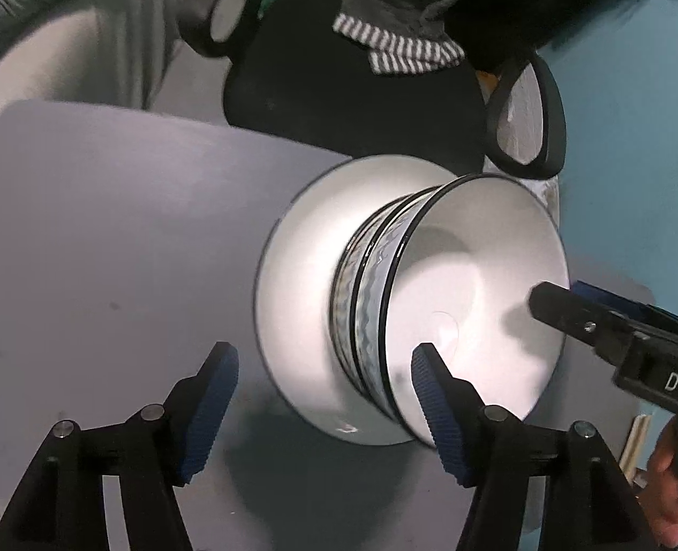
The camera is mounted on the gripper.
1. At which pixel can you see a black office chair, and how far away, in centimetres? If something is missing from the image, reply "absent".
(352, 89), 45.6 cm
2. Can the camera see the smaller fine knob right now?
No.
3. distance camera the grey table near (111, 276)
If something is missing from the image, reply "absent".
16.7 cm or so.
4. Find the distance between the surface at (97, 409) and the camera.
It's about 16.0 cm away.
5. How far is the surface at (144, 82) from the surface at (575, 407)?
My estimate is 111.6 cm.
